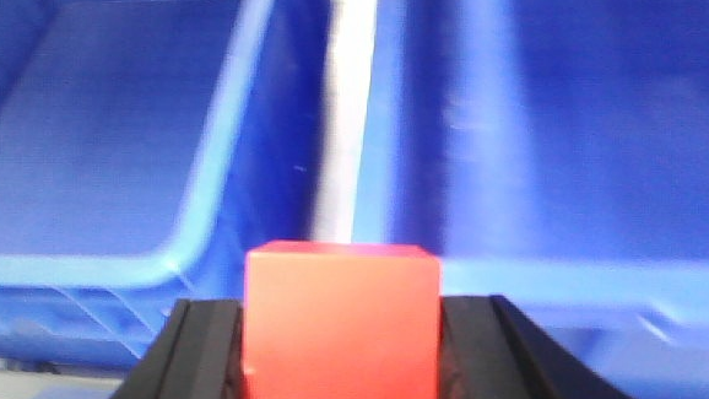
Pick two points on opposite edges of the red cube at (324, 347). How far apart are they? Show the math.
Physical span ≈ 3.2 cm
Edges: (242, 345), (439, 351)
Span in the image = √((439 − 242)² + (351 − 345)²) = 197 px
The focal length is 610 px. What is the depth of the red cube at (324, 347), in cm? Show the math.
Distance = focal length × physical span / span in the image = 610 × 3.2 / 197 = 9.9 cm
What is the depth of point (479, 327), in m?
0.099
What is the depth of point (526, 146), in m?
0.484
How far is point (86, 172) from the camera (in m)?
0.525
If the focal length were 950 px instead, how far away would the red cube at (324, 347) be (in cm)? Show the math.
Distance = focal length × physical span / span in the image = 950 × 3.2 / 197 = 15.4 cm
